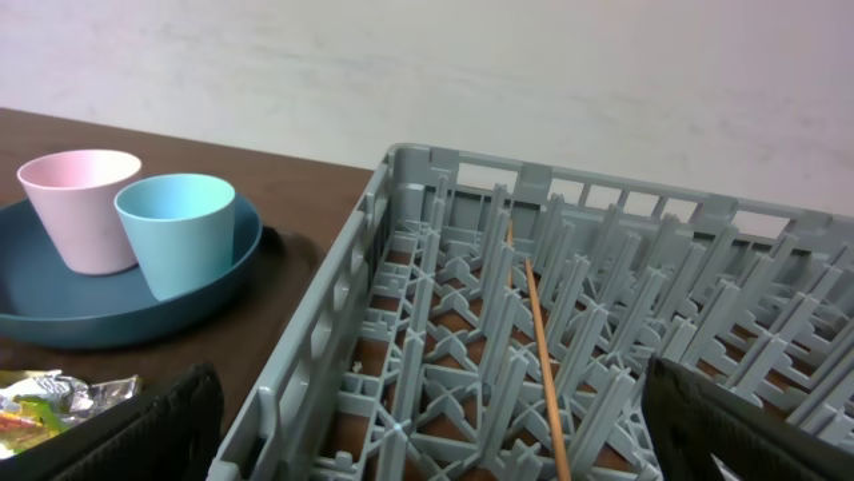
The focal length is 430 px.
<question>Tell me which way, left or right, the TCP should go for the light blue cup.</question>
<answer>Left</answer>
<question>The plate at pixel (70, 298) — left of the gripper or not? Write 1 for yes and 0 for no.</question>
<answer>1</answer>
<question>From the tips of the fingers, how far forward along the approach axis is the light blue cup?</question>
<answer>0.24 meters</answer>
<question>Would a move to the left bring the gripper in line with the grey rack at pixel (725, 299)? Write 1 for yes and 0 for no.</question>
<answer>0</answer>
<question>How much approach distance remains between the fingertips and the grey rack?</question>
<answer>0.20 meters</answer>
